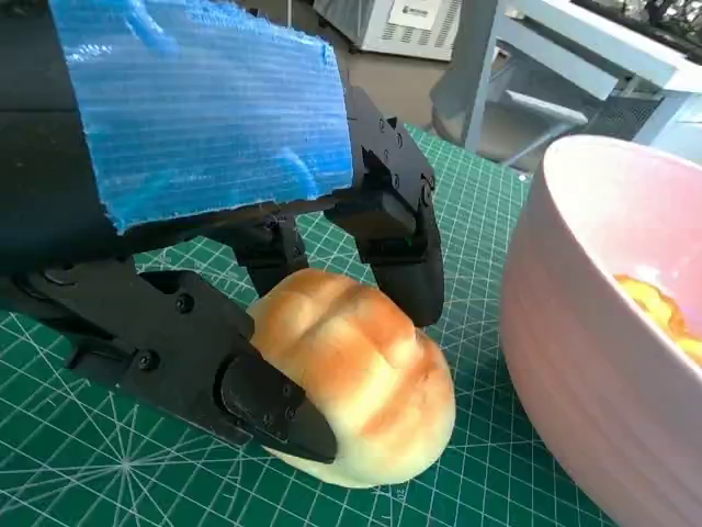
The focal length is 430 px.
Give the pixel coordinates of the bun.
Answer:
(362, 384)

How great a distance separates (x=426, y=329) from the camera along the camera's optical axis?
0.21 meters

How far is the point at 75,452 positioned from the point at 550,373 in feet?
0.49

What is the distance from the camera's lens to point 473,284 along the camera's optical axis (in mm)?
254

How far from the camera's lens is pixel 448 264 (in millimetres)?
261

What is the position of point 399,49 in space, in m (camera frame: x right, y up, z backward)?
(0.317, 1.371, -2.712)

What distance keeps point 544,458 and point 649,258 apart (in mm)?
128

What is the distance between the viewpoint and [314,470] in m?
0.14

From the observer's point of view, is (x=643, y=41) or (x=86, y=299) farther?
(x=643, y=41)

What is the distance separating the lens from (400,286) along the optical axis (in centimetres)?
15.1

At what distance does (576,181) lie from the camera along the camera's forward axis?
0.669 ft

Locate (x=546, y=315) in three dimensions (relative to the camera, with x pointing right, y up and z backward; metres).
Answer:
(0.061, -0.015, -0.132)

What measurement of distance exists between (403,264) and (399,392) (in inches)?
1.66

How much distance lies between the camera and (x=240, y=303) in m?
0.19

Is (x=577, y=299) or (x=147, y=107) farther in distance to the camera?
(x=577, y=299)

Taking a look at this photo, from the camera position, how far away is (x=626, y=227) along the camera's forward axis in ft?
0.74

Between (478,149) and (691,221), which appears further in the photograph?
(478,149)

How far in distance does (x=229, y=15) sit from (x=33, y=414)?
0.455 feet
